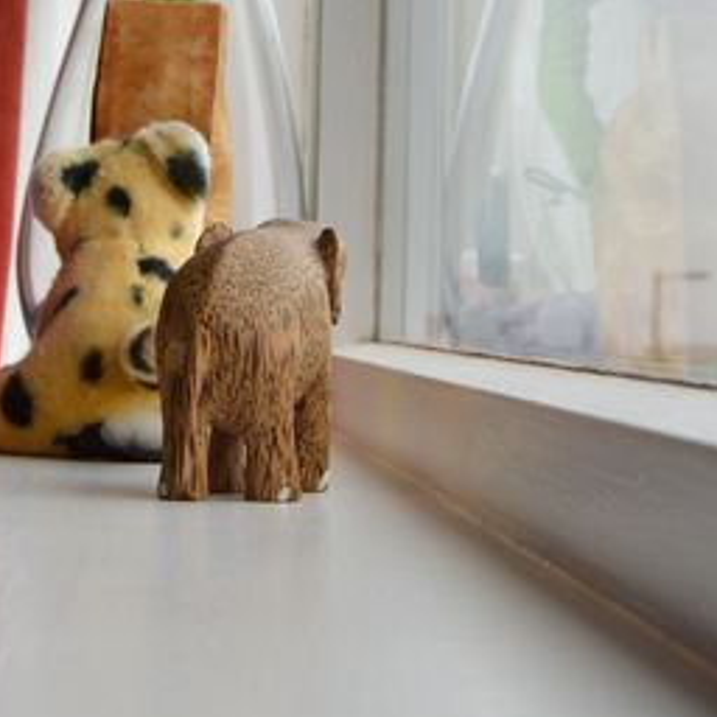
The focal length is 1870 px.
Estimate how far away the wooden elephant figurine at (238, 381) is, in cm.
68.6
